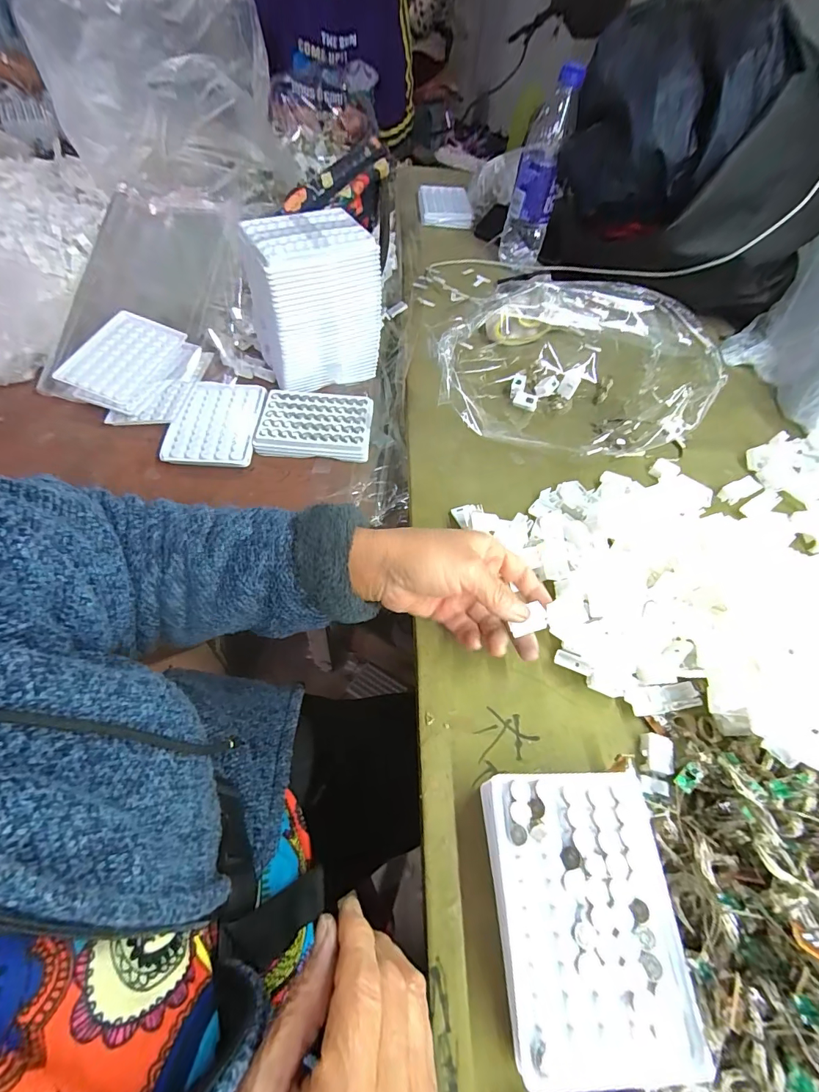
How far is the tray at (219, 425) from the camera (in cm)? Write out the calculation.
Edge pixels: (158, 458), (265, 389)
True size: about 14.6 cm
Size in the image = sqrt((265 - 158)^2 + (458 - 389)^2) = 127 px
Focal length: about 430 px
Depth = focal length * true size / size in the image = 430 * 14.6 / 127 = 49.4 cm
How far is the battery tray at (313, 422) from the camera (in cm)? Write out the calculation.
Edge pixels: (259, 422), (371, 430)
True size: about 13.2 cm
Size in the image = sqrt((371 - 259)^2 + (430 - 422)^2) = 112 px
Depth = focal length * true size / size in the image = 430 * 13.2 / 112 = 50.7 cm
